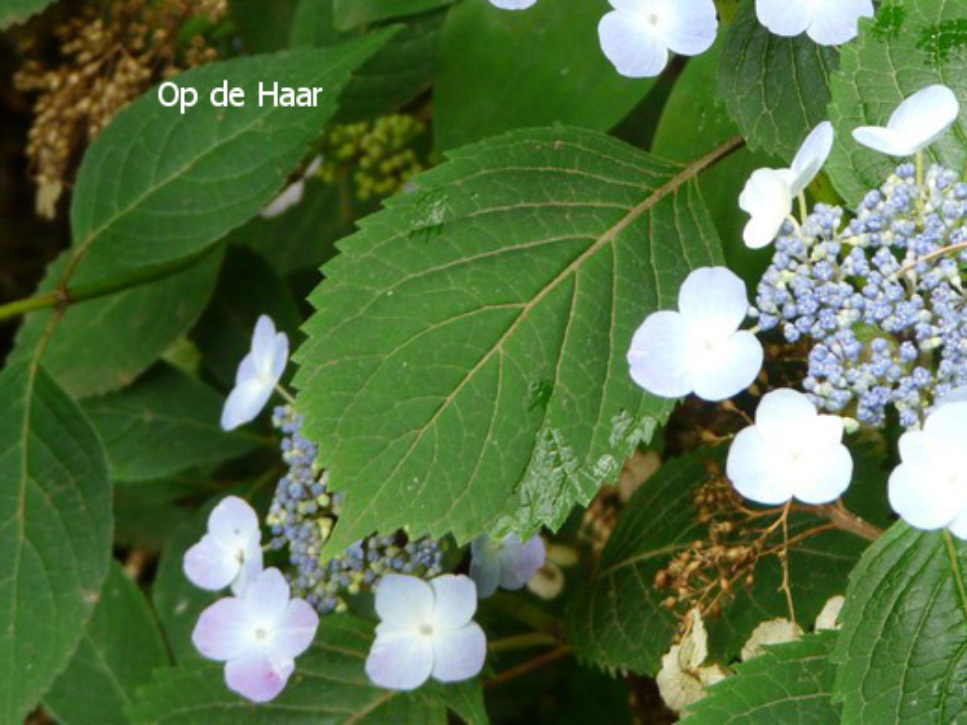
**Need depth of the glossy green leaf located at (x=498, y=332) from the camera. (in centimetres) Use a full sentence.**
The glossy green leaf located at (x=498, y=332) is at a depth of 43.2 centimetres.

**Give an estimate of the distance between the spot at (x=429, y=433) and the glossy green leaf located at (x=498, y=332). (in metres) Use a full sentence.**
distance from the spot at (x=429, y=433) to the glossy green leaf located at (x=498, y=332) is roughly 0.024 metres

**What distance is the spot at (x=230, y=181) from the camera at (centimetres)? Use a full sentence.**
In this image, the depth of the spot at (x=230, y=181) is roughly 52.6 centimetres.

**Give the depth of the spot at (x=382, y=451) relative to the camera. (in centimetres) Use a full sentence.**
From the lens, the spot at (x=382, y=451) is about 42.1 centimetres away.

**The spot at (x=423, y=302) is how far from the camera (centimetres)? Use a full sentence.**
The spot at (x=423, y=302) lies at roughly 43.3 centimetres from the camera.

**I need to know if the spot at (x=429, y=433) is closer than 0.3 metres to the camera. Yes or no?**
No.

